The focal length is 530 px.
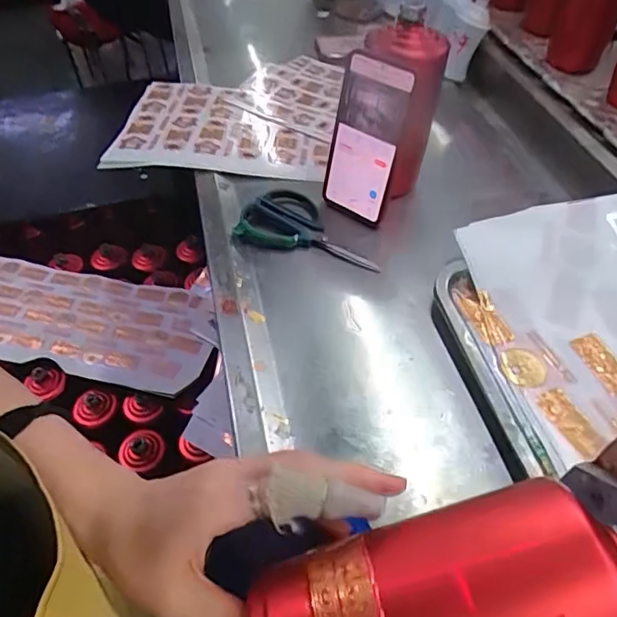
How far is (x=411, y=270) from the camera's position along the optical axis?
543 millimetres

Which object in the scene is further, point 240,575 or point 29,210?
point 29,210

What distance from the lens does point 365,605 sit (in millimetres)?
236

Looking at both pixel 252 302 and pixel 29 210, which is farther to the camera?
pixel 29 210

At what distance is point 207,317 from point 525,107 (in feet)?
1.766

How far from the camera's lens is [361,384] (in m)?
0.447

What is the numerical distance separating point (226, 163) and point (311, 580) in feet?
1.731

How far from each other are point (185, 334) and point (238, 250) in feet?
1.495

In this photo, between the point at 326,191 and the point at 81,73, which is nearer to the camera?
the point at 326,191

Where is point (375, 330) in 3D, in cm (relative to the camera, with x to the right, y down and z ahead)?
(6.3, 2.1, 49.3)

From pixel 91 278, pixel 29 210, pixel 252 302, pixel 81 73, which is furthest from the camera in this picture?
pixel 81 73

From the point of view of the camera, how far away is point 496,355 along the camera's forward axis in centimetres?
48.1

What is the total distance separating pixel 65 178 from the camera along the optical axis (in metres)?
1.362

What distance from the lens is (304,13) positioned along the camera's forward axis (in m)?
1.096

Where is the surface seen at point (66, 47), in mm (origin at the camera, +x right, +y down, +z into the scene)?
(-758, -818, 1650)

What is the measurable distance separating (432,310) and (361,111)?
0.215m

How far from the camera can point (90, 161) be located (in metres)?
1.388

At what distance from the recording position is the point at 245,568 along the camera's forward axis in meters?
0.279

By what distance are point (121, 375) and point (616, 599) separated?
0.838 metres

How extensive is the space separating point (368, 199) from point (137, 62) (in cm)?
146.7

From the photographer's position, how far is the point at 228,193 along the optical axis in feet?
2.061

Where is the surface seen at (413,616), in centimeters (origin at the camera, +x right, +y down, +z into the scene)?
(4.7, 13.7, 23.4)

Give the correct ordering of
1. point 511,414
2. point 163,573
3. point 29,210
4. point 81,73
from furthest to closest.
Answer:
point 81,73 > point 29,210 > point 511,414 > point 163,573
